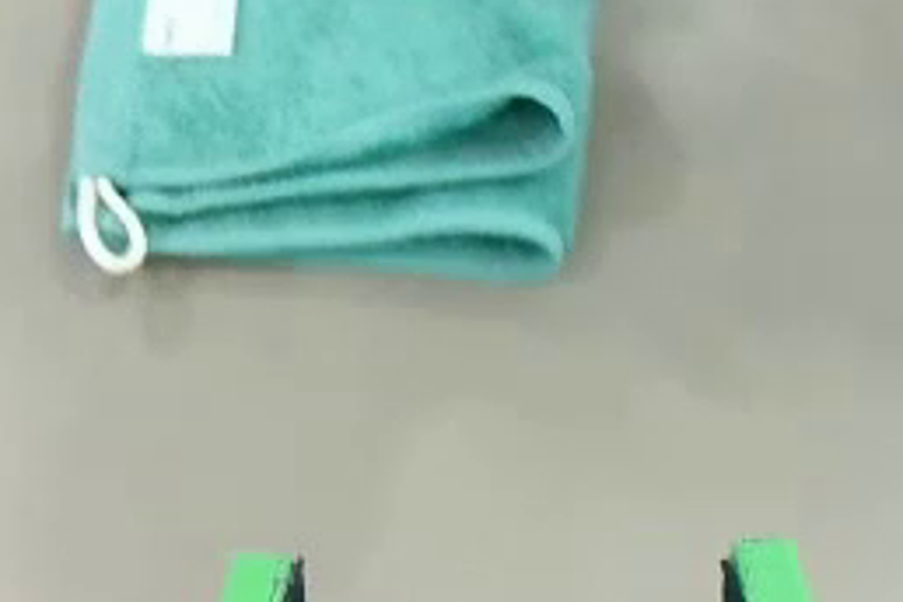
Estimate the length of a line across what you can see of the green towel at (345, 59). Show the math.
Physical span ≈ 17.7 cm
Opposite edges: (90, 39), (589, 79)
Apparent span = √((589 - 90)² + (79 - 39)²) = 501 px
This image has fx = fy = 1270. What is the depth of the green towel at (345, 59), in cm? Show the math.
Depth = focal length × physical span / apparent span = 1270 × 17.7 / 501 = 44.9 cm
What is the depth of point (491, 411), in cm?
38.3
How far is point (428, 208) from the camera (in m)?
0.404
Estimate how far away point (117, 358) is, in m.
0.387
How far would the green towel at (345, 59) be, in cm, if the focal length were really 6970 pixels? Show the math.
Depth = focal length × physical span / apparent span = 6970 × 17.7 / 501 = 246.2 cm
